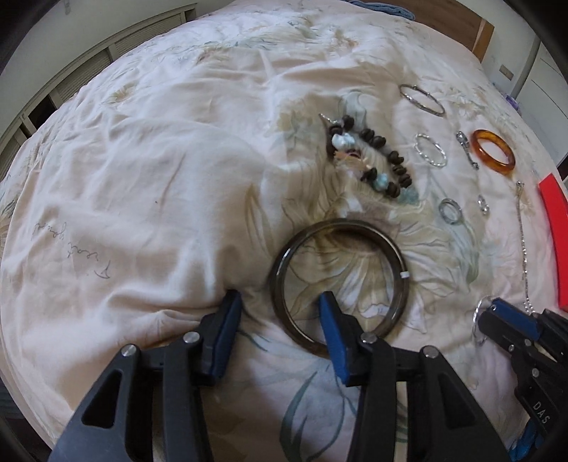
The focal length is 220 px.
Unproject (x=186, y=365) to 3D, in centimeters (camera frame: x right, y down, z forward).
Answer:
(-3.2, 4.3, 6.0)

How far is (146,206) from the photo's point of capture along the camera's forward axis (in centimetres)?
10.7

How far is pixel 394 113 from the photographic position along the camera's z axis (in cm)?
17.1

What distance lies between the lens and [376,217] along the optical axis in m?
0.117

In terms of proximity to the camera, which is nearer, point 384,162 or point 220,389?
point 220,389

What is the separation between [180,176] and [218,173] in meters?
0.026

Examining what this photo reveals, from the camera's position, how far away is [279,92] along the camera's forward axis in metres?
0.143

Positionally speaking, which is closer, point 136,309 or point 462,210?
point 136,309

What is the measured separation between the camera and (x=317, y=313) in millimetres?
100

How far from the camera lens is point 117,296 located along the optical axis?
0.290ft

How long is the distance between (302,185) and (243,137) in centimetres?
5.3

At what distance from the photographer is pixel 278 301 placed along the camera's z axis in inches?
3.80

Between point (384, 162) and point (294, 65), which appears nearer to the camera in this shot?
point (384, 162)

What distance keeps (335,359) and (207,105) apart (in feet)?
0.604

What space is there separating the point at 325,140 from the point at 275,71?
0.118 meters

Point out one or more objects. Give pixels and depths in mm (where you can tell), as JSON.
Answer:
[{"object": "pale floral bedspread", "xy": [142, 178], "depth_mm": 114}, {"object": "dark bangle", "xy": [397, 249]}]

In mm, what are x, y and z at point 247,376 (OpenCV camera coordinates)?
(-15, 63, 85)

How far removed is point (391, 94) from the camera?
0.605 feet
